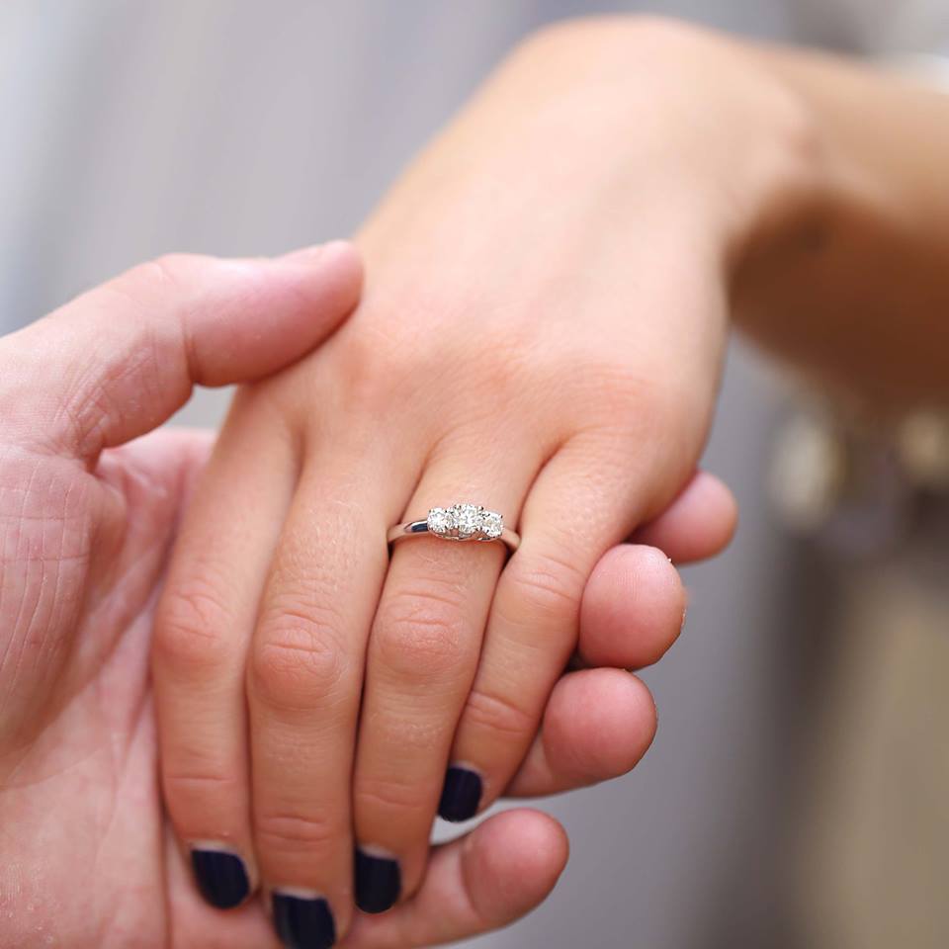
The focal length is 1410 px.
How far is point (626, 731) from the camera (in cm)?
21.2
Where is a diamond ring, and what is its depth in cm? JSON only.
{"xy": [459, 526], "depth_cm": 21.2}
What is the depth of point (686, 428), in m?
0.23
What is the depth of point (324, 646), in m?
0.21
